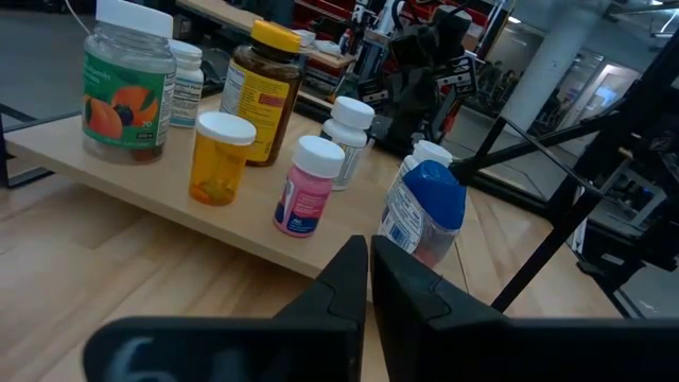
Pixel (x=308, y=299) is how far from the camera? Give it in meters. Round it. 0.07 m.
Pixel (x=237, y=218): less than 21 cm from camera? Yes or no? no
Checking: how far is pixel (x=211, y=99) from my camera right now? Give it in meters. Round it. The camera is 0.60 m from pixel (x=211, y=99).
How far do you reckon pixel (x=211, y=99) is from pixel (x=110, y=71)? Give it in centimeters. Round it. 36 cm or so.
